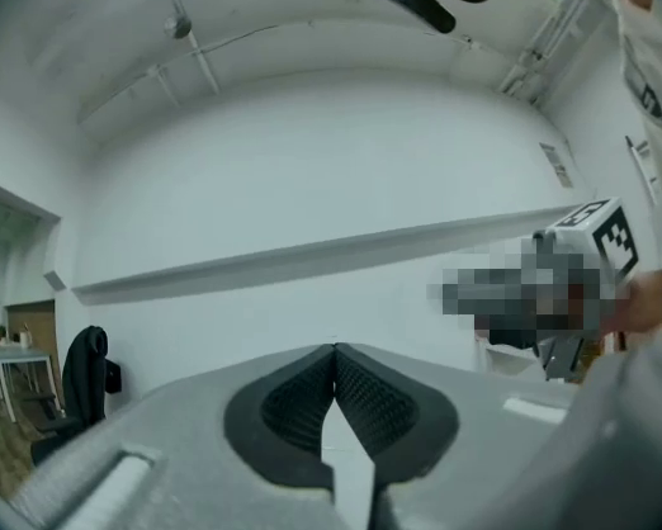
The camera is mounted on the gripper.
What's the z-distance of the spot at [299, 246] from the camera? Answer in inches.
39.4 in.

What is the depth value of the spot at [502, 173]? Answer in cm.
109.9 cm.

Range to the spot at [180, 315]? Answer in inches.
42.2 in.

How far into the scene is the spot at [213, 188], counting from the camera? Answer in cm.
107.0 cm.

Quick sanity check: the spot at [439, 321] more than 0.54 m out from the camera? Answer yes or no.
Yes.

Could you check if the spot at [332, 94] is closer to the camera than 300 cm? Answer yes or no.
Yes.

